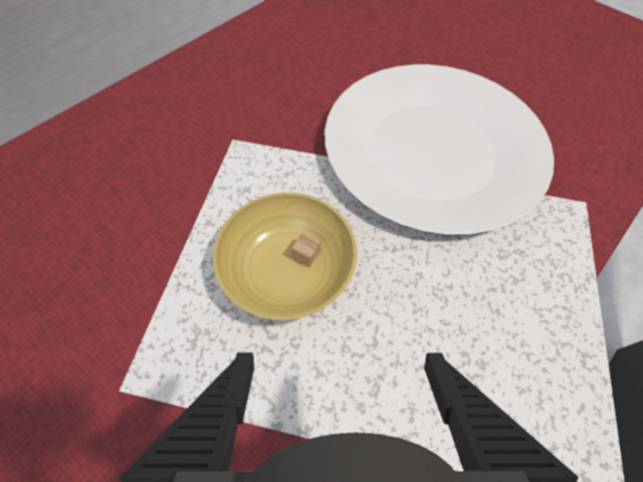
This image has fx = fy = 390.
(1) distance camera the block at 305,249
Give it in meters.
Solution: 0.329 m
(2) Which is nearer to us in this shot, the plate at 439,149 or the bowl at 269,261?
Solution: the bowl
(3) Tell me which of point 594,342 and point 183,211 sits nearer to the lens.
Solution: point 594,342
(4) How far apart are the block at 305,249 and the plate at 439,149 in real space, point to point, in meters?
Solution: 0.191 m
(5) Which would the camera see as farther away: point 571,204 or point 490,335?
Solution: point 571,204
(6) Looking at this photo, what's the depth of point 518,418, in meters?
Solution: 0.288 m
(7) Who's farther from the camera here, point 216,345 or point 463,43?
Solution: point 463,43
